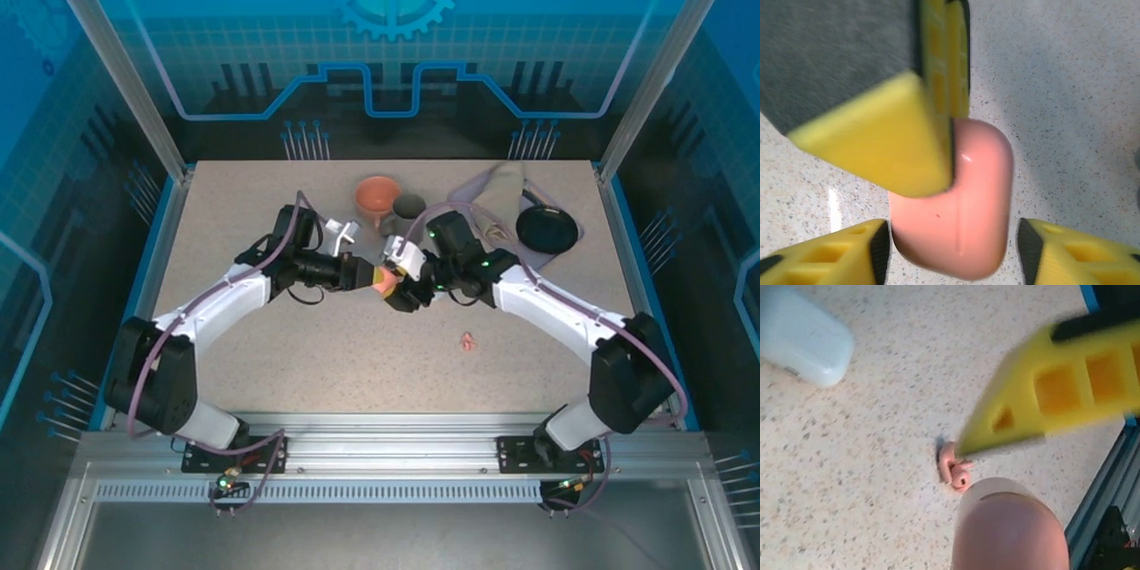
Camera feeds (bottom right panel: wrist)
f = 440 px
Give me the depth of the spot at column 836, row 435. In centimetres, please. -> Looks like 28.5 cm.
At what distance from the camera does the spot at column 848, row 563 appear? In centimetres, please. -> It's about 27.4 cm away.
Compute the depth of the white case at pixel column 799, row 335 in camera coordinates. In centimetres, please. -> The depth is 25.6 cm.
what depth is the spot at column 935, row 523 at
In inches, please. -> The camera is 13.1 in from the spot at column 935, row 523.
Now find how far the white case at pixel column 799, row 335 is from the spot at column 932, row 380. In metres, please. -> They're about 0.124 m apart.
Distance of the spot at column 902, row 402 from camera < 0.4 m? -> yes
